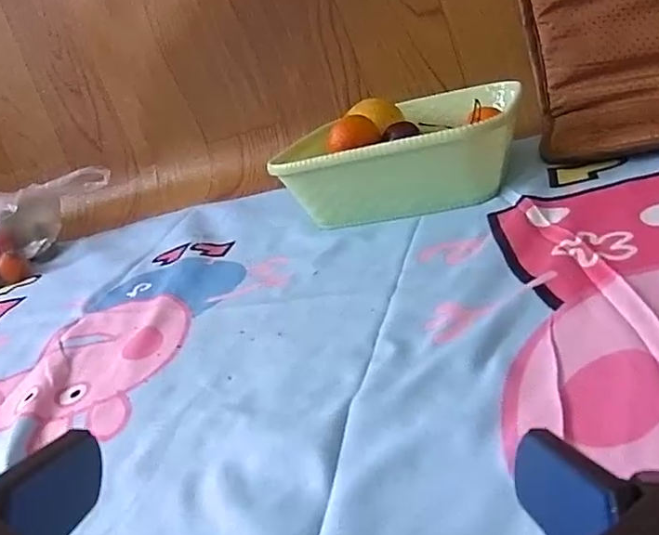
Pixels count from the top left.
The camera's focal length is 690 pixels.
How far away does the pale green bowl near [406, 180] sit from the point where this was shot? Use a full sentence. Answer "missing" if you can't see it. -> From the viewpoint of this photo, the pale green bowl near [406, 180] is 43.9 centimeters away.
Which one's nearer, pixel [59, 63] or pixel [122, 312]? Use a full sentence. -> Of pixel [59, 63] and pixel [122, 312], the lower depth value goes to pixel [122, 312].
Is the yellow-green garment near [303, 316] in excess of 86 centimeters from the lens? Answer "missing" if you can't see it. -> missing
